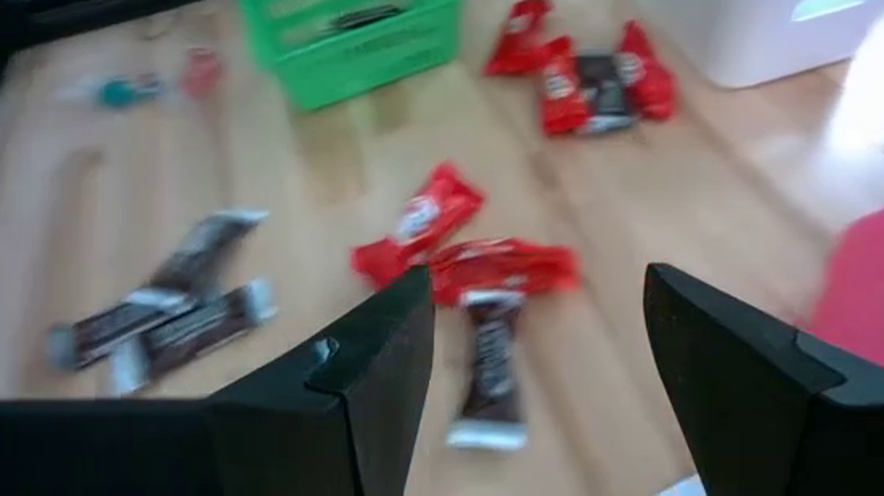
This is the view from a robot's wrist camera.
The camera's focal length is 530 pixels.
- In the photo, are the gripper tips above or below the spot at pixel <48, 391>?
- In the photo, the gripper tips are above the spot at pixel <48, 391>.
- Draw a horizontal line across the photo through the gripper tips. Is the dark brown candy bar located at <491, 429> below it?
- Yes.
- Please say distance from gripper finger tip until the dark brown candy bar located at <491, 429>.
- 14.2 centimeters from the fingertips.
